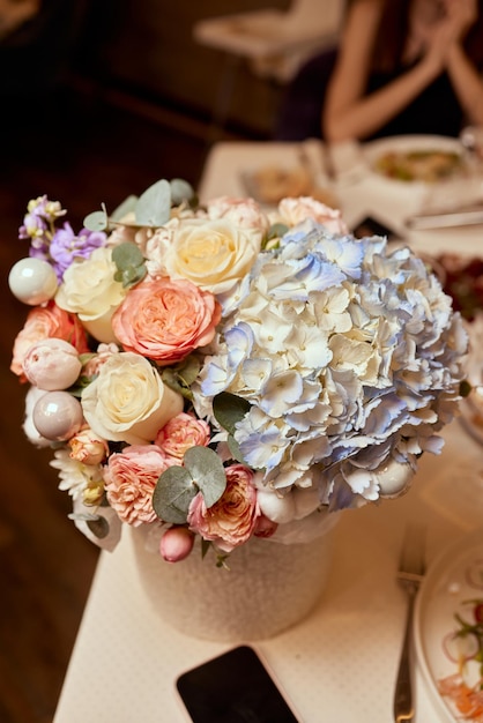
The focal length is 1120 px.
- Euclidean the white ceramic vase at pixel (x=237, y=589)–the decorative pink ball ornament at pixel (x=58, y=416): 0.228 m
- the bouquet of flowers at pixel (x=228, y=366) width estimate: 0.345 m
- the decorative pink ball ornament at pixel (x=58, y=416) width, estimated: 0.038 m
